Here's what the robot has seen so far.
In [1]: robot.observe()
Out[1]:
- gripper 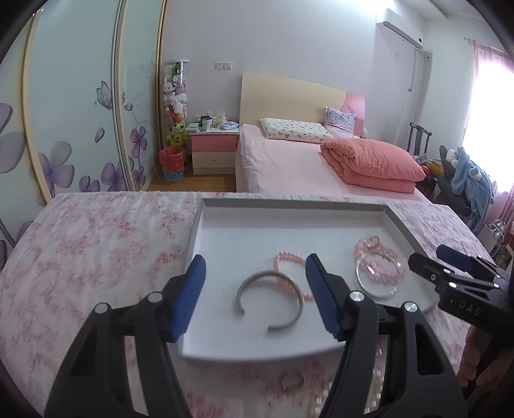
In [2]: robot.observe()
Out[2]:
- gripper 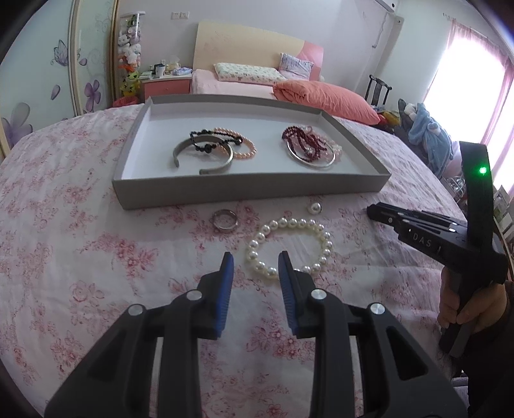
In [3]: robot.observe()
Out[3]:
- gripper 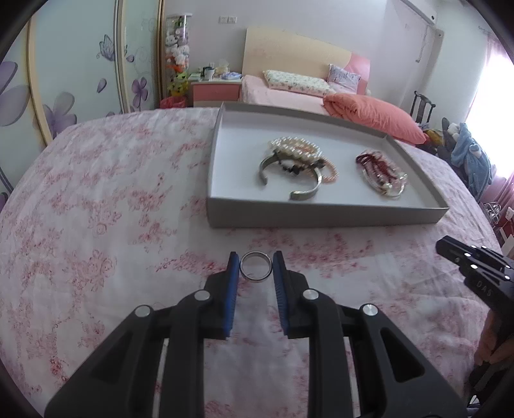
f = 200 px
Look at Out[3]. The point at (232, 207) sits 0.14 m from the camera.
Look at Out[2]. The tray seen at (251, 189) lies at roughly 0.17 m from the camera.
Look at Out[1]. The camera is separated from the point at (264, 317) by 0.17 m.
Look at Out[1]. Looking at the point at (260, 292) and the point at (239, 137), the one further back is the point at (239, 137).
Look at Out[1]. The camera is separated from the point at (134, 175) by 1.39 m.
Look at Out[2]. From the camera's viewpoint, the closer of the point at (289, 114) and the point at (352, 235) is the point at (352, 235).
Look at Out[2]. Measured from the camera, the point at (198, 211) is 0.17 m away.
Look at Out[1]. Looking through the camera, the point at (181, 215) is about 0.29 m away.
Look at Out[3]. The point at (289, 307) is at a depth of 0.07 m.
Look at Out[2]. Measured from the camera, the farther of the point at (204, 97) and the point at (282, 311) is the point at (204, 97).
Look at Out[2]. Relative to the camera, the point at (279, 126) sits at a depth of 0.31 m.
